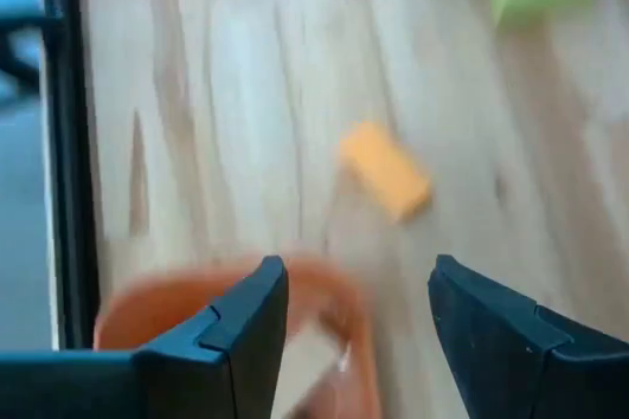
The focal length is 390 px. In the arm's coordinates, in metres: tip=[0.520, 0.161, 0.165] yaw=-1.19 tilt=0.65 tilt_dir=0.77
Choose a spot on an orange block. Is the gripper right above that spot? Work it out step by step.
Orange block: pixel (385, 168)
Spot straight below the gripper: (401, 292)
Error right in the picture ≈ -0.003 m
Error up in the picture ≈ 0.073 m
Picture right, in the arm's axes = (cos(yaw), sin(yaw)) = (cos(-1.19), sin(-1.19)) = (0.372, -0.928)
Picture up, in the arm's axes = (-sin(yaw), cos(yaw)) = (0.928, 0.372)
Move = error right * picture right + error up * picture up = -0.003 * (0.372, -0.928) + 0.073 * (0.928, 0.372) = (0.067, 0.030) m
Goal = tip + move = (0.520, 0.161) + (0.067, 0.030) = (0.587, 0.191) m
Length of the move = sqrt(0.067^2 + 0.030^2) = 0.073 m
Lined up (within 0.02 m)? 0.073 >= 0.02, so no
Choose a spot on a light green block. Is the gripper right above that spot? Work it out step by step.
Light green block: pixel (517, 10)
Spot straight below the gripper: (401, 292)
Error right in the picture ≈ 0.089 m
Error up in the picture ≈ 0.188 m
Picture right, in the arm's axes = (cos(yaw), sin(yaw)) = (cos(-1.19), sin(-1.19)) = (0.372, -0.928)
Picture up, in the arm's axes = (-sin(yaw), cos(yaw)) = (0.928, 0.372)
Move = error right * picture right + error up * picture up = 0.089 * (0.372, -0.928) + 0.188 * (0.928, 0.372) = (0.208, -0.013) m
Goal = tip + move = (0.520, 0.161) + (0.208, -0.013) = (0.728, 0.148) m
Length of the move = sqrt(0.208^2 + (-0.013)^2) = 0.208 m
Lined up (within 0.02 m)? 0.208 >= 0.02, so no
